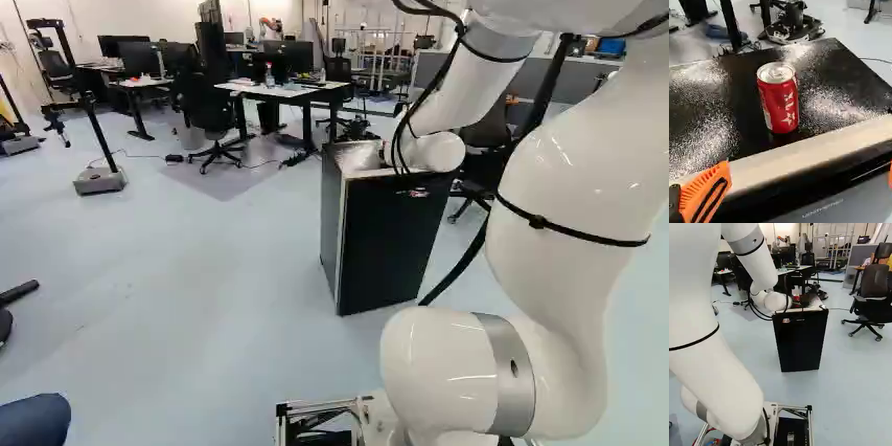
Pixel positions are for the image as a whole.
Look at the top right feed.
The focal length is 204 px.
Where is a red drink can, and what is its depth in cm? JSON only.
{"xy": [777, 100], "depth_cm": 29.1}
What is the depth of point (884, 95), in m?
0.42
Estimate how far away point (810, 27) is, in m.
2.32
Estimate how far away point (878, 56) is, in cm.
217.9
